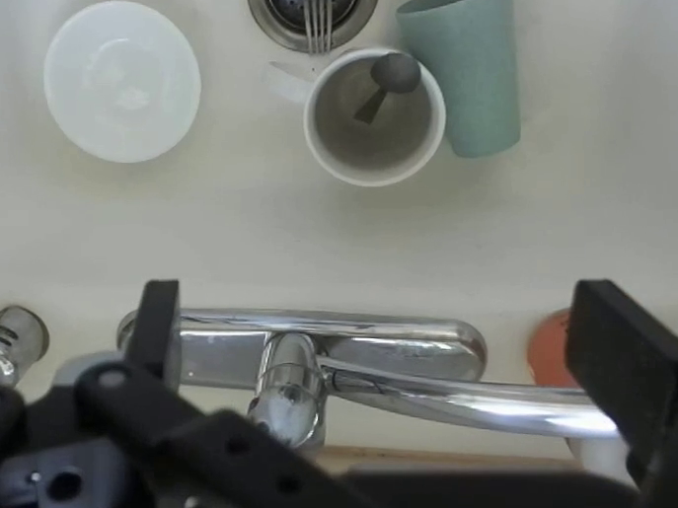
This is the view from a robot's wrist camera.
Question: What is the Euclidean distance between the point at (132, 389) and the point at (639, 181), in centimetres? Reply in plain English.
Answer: As the crow flies, the point at (132, 389) to the point at (639, 181) is 56.0 cm.

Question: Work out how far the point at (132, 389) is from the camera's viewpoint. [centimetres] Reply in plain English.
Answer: The point at (132, 389) appears at a camera distance of 11.0 cm.

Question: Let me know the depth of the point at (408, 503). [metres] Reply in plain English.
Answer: In this image, the depth of the point at (408, 503) is roughly 0.093 m.

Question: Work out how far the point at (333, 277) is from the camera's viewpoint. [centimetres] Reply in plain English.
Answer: Measured from the camera, the point at (333, 277) is 53.3 cm away.

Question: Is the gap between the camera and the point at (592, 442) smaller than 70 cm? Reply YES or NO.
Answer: YES

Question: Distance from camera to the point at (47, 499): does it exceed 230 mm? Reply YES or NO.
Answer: NO

